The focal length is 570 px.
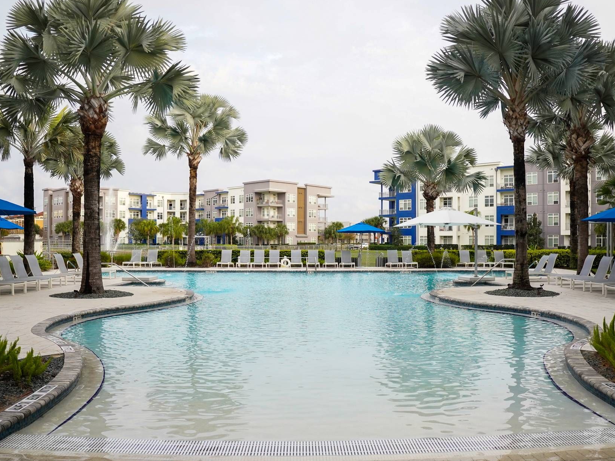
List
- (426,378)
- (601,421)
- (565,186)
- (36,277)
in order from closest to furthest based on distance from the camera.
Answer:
(601,421) < (426,378) < (36,277) < (565,186)

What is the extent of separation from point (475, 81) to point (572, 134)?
6235 mm

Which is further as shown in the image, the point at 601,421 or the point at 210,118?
the point at 210,118

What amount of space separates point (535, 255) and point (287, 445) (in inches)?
1043

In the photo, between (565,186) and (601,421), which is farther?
(565,186)

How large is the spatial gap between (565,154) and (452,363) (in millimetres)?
17933

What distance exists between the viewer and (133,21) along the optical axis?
13326 mm

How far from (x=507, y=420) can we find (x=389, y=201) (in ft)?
236

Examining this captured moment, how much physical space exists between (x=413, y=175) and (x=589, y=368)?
23747 mm

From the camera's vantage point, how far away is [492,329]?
1027cm

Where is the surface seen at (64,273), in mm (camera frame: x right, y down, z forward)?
(-7635, 1360, 18161)

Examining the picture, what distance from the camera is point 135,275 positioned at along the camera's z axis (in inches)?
951

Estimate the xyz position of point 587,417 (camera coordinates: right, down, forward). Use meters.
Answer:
(2.58, 1.73, 5.19)

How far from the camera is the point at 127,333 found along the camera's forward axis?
32.8 ft

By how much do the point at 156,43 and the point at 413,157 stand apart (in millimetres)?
17285

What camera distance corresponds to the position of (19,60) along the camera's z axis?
13.1m

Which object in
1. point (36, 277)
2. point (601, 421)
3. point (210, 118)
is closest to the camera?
point (601, 421)

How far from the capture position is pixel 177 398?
6.00 metres

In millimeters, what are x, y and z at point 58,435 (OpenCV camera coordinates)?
(-2032, 1673, 4687)

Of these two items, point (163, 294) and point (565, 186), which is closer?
point (163, 294)

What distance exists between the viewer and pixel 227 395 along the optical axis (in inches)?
240

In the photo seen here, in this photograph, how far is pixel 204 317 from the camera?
1196 centimetres

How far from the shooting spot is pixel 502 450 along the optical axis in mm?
4225
